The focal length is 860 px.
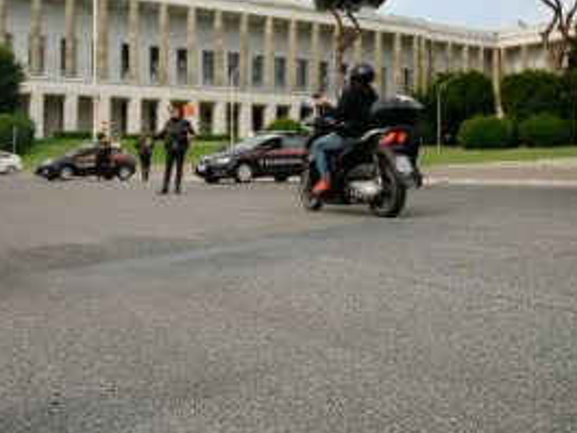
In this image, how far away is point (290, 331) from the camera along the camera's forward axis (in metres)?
4.44

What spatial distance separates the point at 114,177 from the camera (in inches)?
1462

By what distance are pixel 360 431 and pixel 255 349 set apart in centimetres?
131

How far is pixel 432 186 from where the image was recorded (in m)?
19.1

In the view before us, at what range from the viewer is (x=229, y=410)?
121 inches

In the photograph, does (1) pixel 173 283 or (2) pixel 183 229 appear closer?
(1) pixel 173 283

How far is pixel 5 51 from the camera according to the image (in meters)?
63.7

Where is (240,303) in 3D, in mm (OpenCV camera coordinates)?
(-298, 542, 5288)

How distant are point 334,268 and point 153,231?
382 centimetres

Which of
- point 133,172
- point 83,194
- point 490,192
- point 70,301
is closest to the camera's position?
point 70,301

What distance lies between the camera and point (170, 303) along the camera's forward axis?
536 cm

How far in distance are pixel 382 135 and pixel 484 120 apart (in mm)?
35321

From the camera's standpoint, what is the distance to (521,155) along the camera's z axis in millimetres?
36303

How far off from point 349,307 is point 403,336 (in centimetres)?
81

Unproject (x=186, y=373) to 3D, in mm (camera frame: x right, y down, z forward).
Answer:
(-440, 674, 3651)

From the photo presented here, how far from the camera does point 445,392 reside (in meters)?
3.27

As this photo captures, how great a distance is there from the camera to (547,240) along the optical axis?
7.94 metres

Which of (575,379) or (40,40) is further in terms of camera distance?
(40,40)

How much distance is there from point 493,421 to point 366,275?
11.0 feet

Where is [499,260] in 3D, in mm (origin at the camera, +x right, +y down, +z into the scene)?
(1666, 348, 6782)

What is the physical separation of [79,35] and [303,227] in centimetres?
7444

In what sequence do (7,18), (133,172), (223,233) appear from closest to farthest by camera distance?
(223,233) → (133,172) → (7,18)

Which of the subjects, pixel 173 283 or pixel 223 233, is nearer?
pixel 173 283
